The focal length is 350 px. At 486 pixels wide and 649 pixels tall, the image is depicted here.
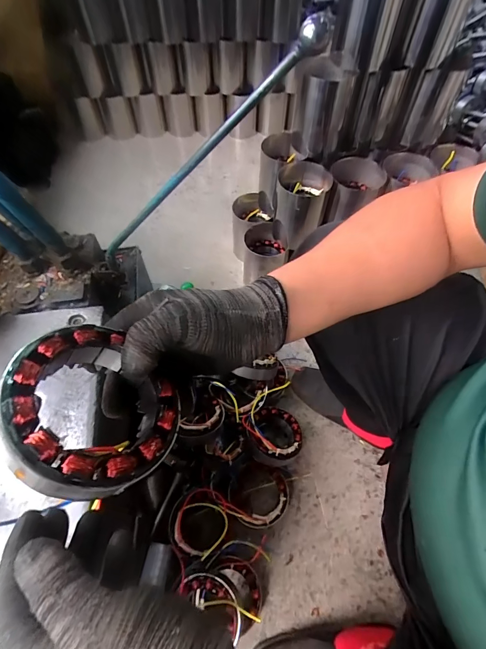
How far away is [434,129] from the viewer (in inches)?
34.15

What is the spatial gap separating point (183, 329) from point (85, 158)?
1.33 m

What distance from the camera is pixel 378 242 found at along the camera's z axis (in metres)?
0.34

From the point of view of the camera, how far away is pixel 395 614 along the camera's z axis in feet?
2.08

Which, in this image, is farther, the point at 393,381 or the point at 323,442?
the point at 323,442

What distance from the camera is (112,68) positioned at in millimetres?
1181

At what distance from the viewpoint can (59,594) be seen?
178 millimetres

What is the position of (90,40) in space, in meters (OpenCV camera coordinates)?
(-0.474, -0.884, 1.103)

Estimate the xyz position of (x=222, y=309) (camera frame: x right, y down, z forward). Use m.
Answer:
(-0.016, -0.012, 0.273)

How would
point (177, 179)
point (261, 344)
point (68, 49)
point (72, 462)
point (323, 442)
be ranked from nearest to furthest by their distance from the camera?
point (72, 462)
point (261, 344)
point (177, 179)
point (323, 442)
point (68, 49)

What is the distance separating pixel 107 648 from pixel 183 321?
18.0cm

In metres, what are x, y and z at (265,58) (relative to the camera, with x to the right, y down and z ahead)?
(0.081, -0.949, 1.263)

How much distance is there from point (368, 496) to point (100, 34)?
4.816 ft

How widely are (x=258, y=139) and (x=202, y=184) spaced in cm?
34.6

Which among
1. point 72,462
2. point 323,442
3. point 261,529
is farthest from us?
point 323,442

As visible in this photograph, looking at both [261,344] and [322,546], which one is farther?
[322,546]

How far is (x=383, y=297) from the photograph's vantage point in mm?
367

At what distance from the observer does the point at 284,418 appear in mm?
748

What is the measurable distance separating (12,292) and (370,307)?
1.763ft

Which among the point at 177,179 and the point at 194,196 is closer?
the point at 177,179

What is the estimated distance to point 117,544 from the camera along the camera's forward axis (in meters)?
0.25

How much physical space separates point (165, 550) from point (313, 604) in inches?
11.28

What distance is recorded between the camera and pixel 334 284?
32.8 centimetres
